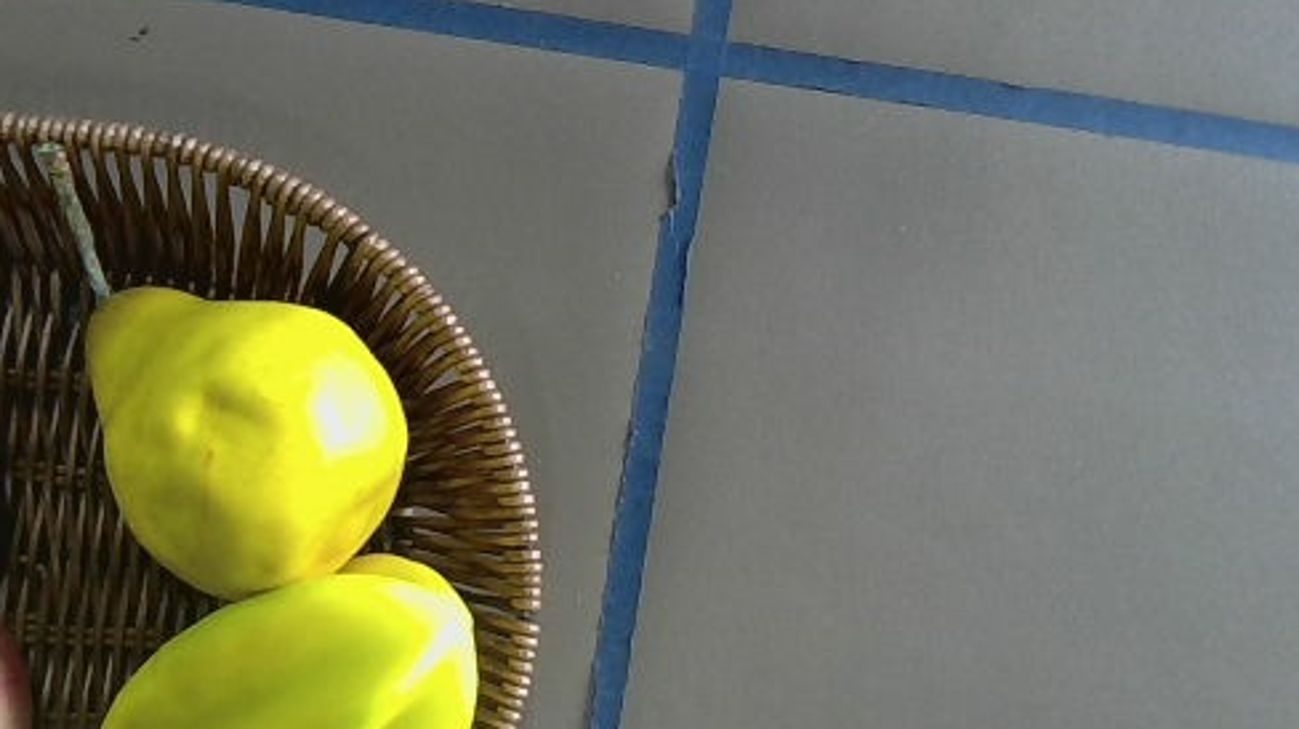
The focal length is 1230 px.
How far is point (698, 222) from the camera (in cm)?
35.2
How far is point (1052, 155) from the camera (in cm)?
35.2
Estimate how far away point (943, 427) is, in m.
0.36
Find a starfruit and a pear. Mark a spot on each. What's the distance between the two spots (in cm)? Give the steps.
Starfruit: pixel (291, 714), depth ~ 27.9 cm
Pear: pixel (246, 435), depth ~ 26.8 cm
Gap across the image ~ 6.4 cm
Depth gap = 27.9 - 26.8 = 1.1 cm
Straight-line distance = sqrt(gap across the image**2 + depth gap**2) = sqrt(6.4**2 + 1.1**2) = 6.5 cm
